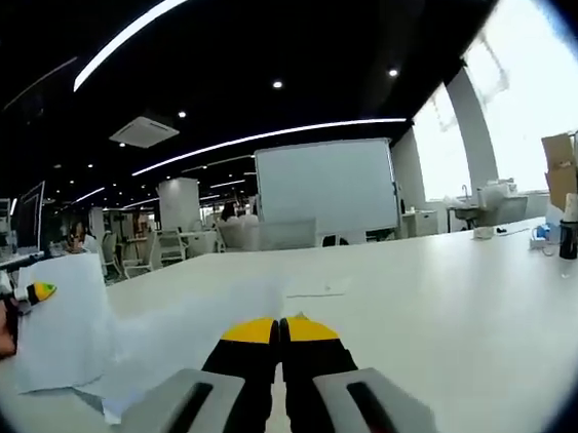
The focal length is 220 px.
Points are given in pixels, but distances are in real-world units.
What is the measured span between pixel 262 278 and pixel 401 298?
0.394 m

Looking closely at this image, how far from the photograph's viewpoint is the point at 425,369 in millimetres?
156

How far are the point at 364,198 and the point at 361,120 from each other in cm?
343.7

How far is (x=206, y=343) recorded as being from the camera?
27.2 cm

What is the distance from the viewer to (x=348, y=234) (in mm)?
1335

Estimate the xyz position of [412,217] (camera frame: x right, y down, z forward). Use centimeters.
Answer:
(186.2, -0.2, 289.6)

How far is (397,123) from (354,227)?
168.86 inches

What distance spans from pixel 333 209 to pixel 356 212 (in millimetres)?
155

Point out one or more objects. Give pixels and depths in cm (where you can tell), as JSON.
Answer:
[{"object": "whiteboard", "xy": [324, 187], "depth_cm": 134.3}, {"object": "cardboard box", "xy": [563, 167]}, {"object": "wide white table", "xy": [442, 321], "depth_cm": 23.6}]

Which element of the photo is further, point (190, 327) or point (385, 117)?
point (385, 117)

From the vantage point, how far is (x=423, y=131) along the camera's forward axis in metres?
3.449

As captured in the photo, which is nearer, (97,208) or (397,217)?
(397,217)

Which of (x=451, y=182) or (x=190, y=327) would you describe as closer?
(x=190, y=327)

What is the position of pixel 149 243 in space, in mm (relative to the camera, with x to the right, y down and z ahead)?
(-1653, 317, 2174)

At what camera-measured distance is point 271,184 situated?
136.0 cm

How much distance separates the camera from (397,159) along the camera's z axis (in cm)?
520.6

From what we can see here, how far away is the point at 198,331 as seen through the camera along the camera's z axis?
30.5 cm

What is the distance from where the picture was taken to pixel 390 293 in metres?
0.387
